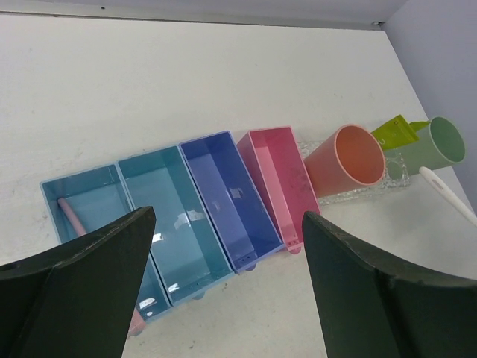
Operator: what's the forward distance to the blue bin at (189,257) from the fingertips along the gripper's axis
Answer in centimeters.
Robot: 8.4 cm
Operator: What about the pink box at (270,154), within 50 cm of the jaw tips? Write 1 for yes and 0 for no.
Robot: 1
Operator: The blue bin at (189,257): left or right of the hand?
Robot: left
Operator: State the lateral offset of the white toothbrush with respect to the gripper tips. Answer in centimeters.
Robot: 27.4 cm right
Operator: In the direction the gripper is pointing, how far off is the white toothbrush (centimeters)?
Robot: 18.9 cm
